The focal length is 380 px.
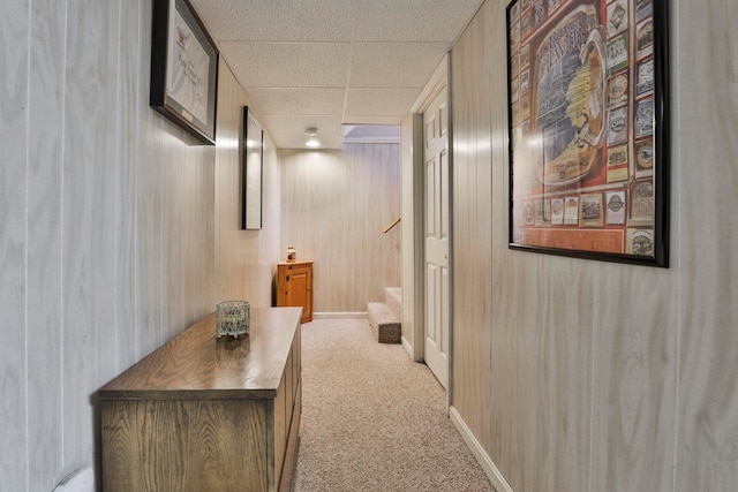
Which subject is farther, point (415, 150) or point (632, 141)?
point (415, 150)

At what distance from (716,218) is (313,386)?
2.57 meters

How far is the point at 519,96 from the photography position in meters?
1.46

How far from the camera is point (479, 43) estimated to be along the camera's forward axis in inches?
72.6

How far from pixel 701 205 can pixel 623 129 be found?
0.91ft

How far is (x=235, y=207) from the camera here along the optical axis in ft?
8.66

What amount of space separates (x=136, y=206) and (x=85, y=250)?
1.00 ft

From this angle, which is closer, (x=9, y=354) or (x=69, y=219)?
(x=9, y=354)

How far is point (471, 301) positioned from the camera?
6.61 feet

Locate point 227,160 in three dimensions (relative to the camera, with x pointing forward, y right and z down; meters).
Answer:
(2.42, -0.89, -0.54)

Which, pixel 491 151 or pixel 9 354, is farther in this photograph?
pixel 491 151

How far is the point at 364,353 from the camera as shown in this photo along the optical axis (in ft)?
11.8

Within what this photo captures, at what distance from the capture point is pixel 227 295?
2.46m

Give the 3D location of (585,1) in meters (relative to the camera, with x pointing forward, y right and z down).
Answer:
(1.08, 0.61, -0.69)

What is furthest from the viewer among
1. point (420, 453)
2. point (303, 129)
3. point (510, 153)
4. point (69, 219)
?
point (303, 129)

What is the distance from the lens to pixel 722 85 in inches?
28.1

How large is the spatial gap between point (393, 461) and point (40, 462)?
1.46 m

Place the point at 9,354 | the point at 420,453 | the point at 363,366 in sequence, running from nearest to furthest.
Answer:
the point at 9,354 < the point at 420,453 < the point at 363,366

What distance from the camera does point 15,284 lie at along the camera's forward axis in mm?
793

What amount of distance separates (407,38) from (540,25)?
0.96 meters

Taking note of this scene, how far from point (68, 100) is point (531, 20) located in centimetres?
146

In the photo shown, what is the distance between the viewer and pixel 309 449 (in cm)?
199

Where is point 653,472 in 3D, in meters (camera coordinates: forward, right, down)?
(0.86, 0.63, 0.51)
